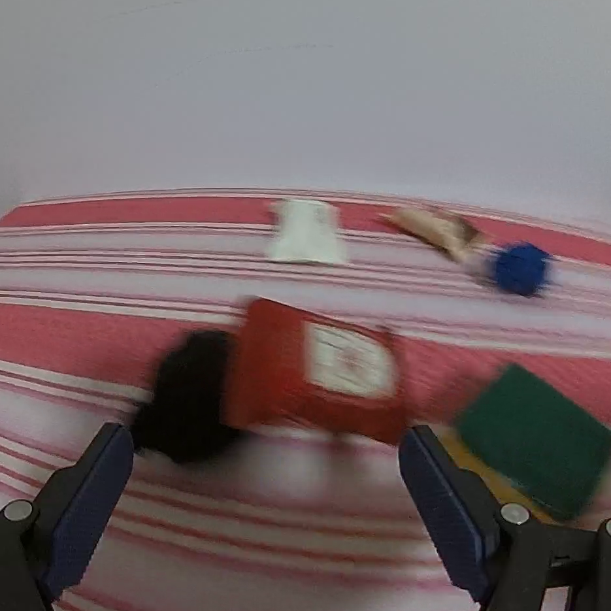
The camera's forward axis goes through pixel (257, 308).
Hey, could you tell me where the green-topped sponge sits relative to the gripper camera? Give me x, y, z in millimetres, with the axes defined as x right, y down, z forward.
Answer:
(105, 44, 120)
What are the coordinates, in millimetres, of the red snack packet in a camera-centered frame with axes x right, y down, z forward?
Answer:
(17, 17, 144)
